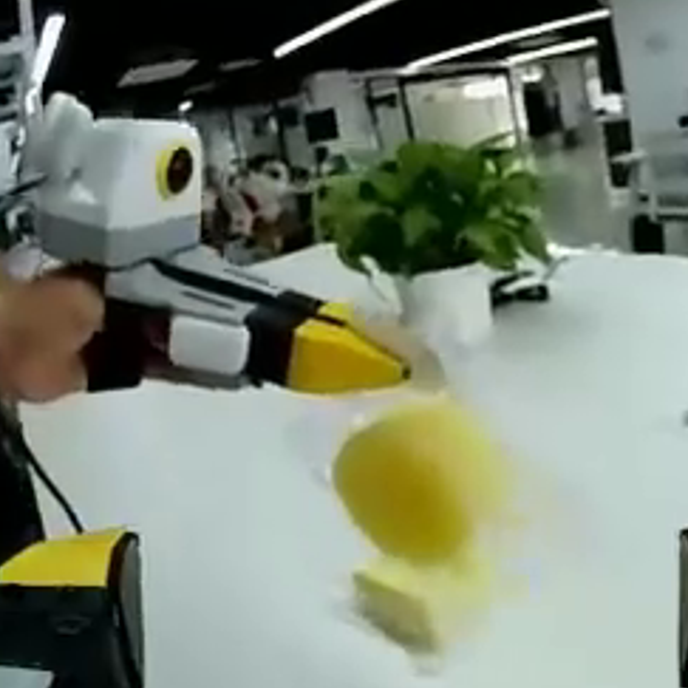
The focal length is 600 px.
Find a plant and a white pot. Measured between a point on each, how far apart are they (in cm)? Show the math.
Plant: pixel (434, 208), depth ≈ 85.2 cm
White pot: pixel (445, 301), depth ≈ 88.6 cm
Gap in the image plane ≈ 13.6 cm
Depth gap = 88.6 - 85.2 = 3.4 cm
Distance = √(gap in the image plane² + depth gap²) = √(13.6² + 3.4²) = 14.0 cm
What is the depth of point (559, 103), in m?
5.380
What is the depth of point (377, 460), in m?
0.253
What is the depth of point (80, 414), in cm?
90.4
